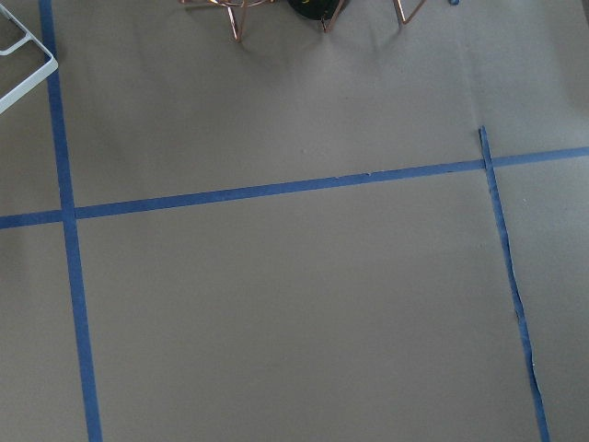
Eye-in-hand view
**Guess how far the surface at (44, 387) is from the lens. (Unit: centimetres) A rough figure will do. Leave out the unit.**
33

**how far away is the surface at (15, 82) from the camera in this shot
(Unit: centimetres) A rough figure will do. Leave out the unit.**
35

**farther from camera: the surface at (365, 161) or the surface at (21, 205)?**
surface at (365, 161)

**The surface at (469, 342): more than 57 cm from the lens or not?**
no

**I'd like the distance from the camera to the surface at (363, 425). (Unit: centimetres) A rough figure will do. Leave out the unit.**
38

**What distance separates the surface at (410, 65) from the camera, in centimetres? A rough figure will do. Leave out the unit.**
44

